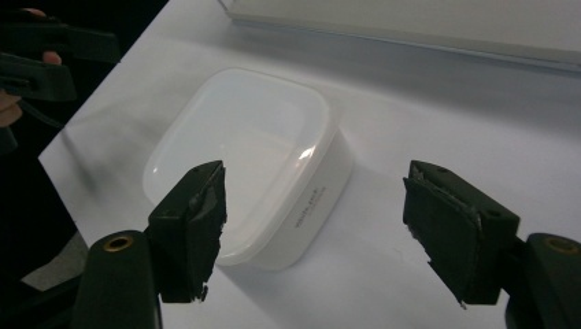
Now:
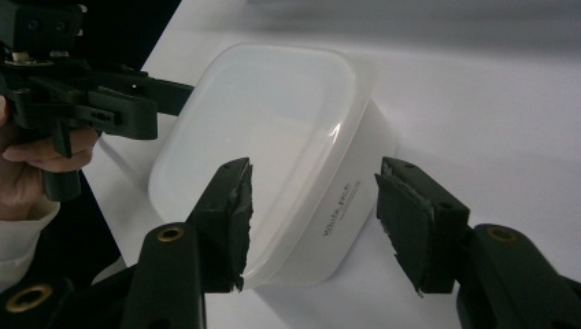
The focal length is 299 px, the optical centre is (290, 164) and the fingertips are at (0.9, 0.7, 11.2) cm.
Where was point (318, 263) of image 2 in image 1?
[291, 249]
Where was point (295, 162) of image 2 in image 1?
[278, 168]
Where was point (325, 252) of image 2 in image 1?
[295, 240]
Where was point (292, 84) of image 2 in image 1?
[278, 108]
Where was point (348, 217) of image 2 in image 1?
[315, 213]
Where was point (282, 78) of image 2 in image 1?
[270, 102]
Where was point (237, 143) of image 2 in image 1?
[228, 150]
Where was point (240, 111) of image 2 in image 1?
[231, 124]
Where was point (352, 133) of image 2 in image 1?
[324, 151]
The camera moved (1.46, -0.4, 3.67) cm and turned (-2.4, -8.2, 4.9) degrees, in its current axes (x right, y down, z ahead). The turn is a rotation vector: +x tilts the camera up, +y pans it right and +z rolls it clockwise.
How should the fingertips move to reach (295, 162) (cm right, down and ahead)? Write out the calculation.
In image 1: (278, 168)
Lens distortion: small
With the camera's turn undone = (278, 168) rotated by (2.4, 8.2, -4.9) degrees = (321, 155)
Disparity in x = 321 - 295 = 26 px
Pixels from centre = 321 - 290 = 31 px
Depth = (focal length × move right - pixels from centre × move ahead) / disparity = (299 × 1.46 - 31 × 3.67) / 26 = (436.54 - 113.77) / 26 = 322.77 / 26 = 12.4 cm
Right of the camera = (x - centre x) × depth / focal length = (295 - 290) × 12.4 / 299 = 0.2 cm
Down from the camera = (y - centre y) × depth / focal length = (162 - 164) × 12.4 / 299 = -0.1 cm
From the fingertips = (right, down, depth) - fingertips = (0.2, -0.1, 12.4) - (0.9, 0.7, 11.2) = (-0.7, -0.8, 1.2) cm
Between the fingers? maybe
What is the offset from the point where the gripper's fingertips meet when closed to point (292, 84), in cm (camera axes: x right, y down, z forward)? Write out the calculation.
In image 1: (278, 108)
Lens distortion: small
With the camera's turn undone = (278, 108) rotated by (2.4, 8.2, -4.9) degrees = (316, 94)
Disparity in x = 316 - 292 = 24 px
Pixels from centre = 316 - 290 = 26 px
Depth = (focal length × move right - pixels from centre × move ahead) / disparity = (299 × 1.46 - 26 × 3.67) / 24 = (436.54 - 95.42) / 24 = 341.12 / 24 = 14.2 cm
Right of the camera = (x - centre x) × depth / focal length = (292 - 290) × 14.2 / 299 = 0.1 cm
Down from the camera = (y - centre y) × depth / focal length = (84 - 164) × 14.2 / 299 = -3.8 cm
From the fingertips = (right, down, depth) - fingertips = (0.1, -3.8, 14.2) - (0.9, 0.7, 11.2) = (-0.8, -4.5, 3.0) cm
Between the fingers? no
